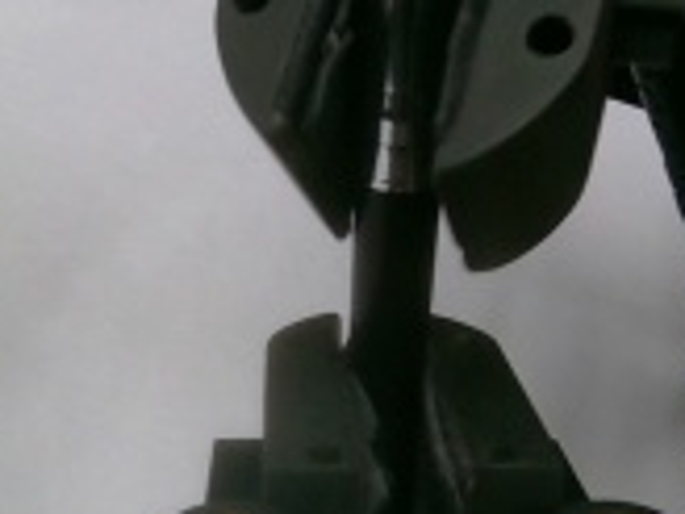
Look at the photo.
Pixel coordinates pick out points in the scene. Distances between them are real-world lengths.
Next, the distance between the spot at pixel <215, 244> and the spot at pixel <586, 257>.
About 0.149 metres.
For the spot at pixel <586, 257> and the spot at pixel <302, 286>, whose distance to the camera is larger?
The spot at pixel <586, 257>.
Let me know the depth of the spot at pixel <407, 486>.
About 0.092 metres.
